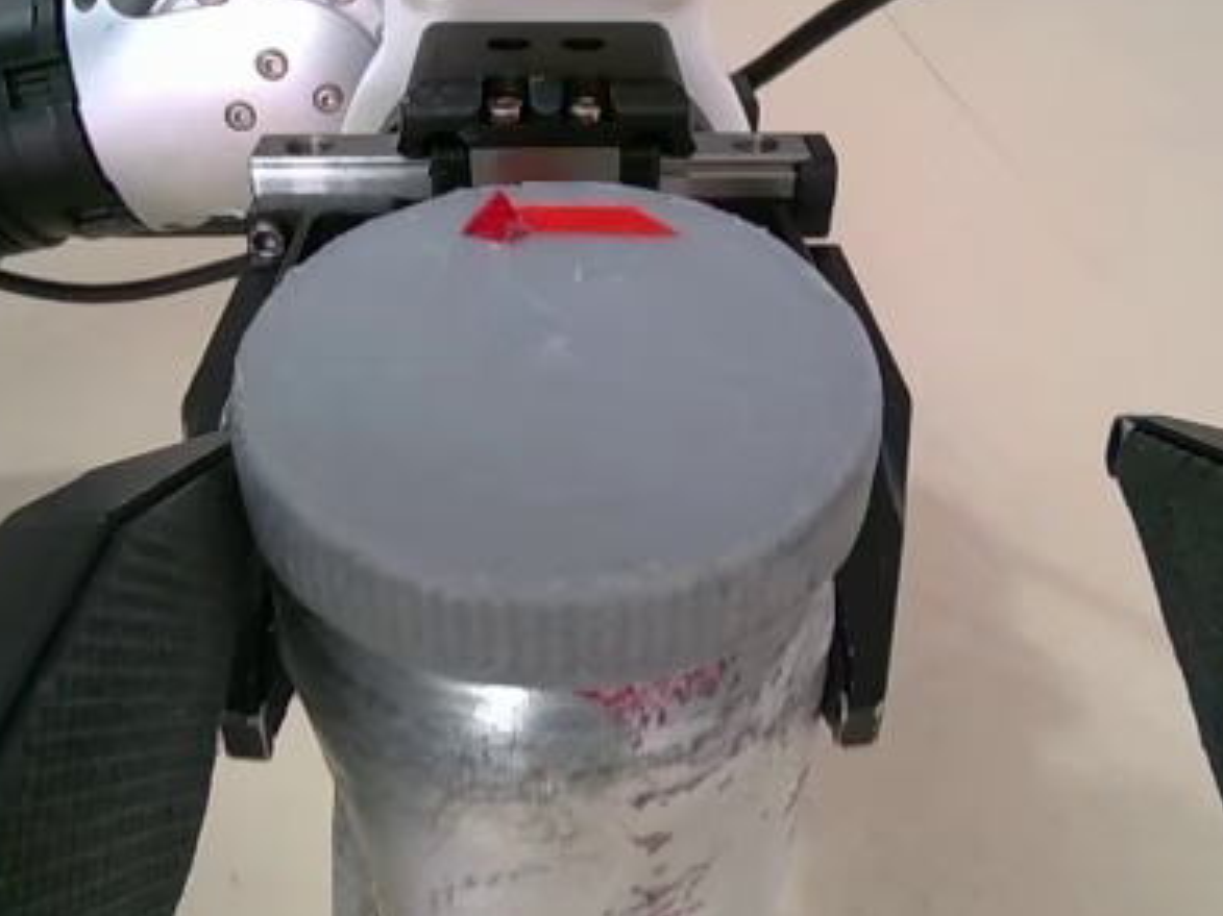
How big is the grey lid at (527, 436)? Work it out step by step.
Actual size ≈ 4.5 cm
Endpoints: (233, 436), (877, 436)
Size in pixels = 877 - 233 = 644 px
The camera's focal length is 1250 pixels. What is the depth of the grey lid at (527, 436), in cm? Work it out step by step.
Depth = focal length * actual size / size in pixels = 1250 * 4.5 / 644 = 8.7 cm
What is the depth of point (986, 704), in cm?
31.5
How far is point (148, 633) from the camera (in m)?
0.075
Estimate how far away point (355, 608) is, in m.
0.078
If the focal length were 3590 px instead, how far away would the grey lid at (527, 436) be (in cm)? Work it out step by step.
Depth = focal length * actual size / size in pixels = 3590 * 4.5 / 644 = 25.1 cm
